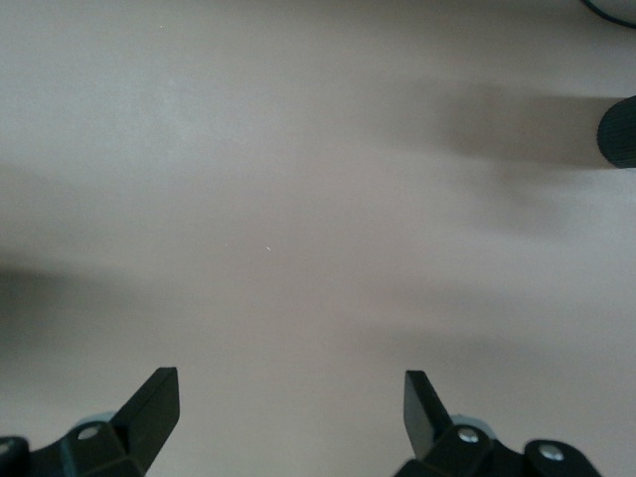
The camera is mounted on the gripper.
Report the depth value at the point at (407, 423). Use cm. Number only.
14.1
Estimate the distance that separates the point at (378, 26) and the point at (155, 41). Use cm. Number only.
30.4
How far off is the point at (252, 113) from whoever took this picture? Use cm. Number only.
53.3
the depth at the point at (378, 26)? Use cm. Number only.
51.6
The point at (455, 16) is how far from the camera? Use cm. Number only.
51.3
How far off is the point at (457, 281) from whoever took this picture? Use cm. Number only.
56.3
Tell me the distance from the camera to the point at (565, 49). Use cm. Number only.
51.7
